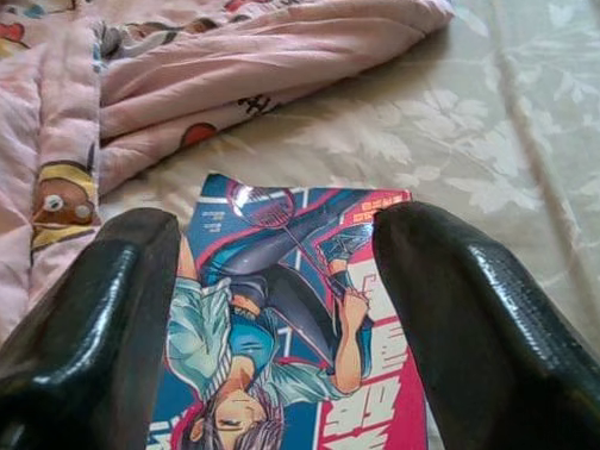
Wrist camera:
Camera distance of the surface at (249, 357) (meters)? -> Its depth is about 0.250 meters.
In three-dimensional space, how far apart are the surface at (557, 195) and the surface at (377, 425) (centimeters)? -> They're about 20.6 centimeters apart.
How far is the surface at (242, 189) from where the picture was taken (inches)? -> I'd say 13.1 inches.
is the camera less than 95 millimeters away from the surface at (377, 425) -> No
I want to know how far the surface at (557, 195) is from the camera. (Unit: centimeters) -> About 33.0 centimeters.
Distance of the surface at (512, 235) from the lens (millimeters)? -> 309 millimeters, roughly.
